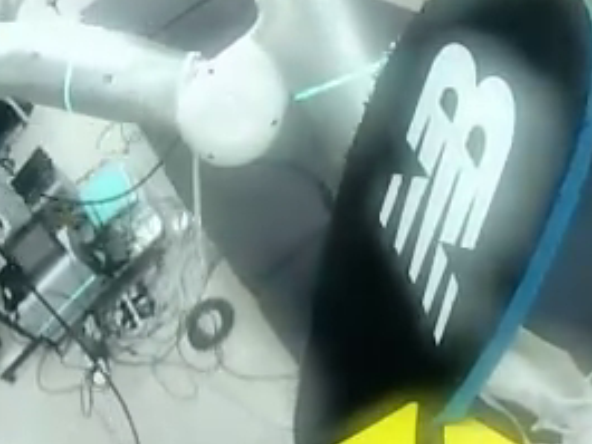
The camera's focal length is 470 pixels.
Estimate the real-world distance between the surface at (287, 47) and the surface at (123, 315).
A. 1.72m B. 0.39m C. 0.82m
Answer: A
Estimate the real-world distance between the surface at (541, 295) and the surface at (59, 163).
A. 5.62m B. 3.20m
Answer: B
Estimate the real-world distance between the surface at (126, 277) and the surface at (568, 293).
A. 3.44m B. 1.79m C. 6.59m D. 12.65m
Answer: B
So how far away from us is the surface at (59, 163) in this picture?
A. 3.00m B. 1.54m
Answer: A
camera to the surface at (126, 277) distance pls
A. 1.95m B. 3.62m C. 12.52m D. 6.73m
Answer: A
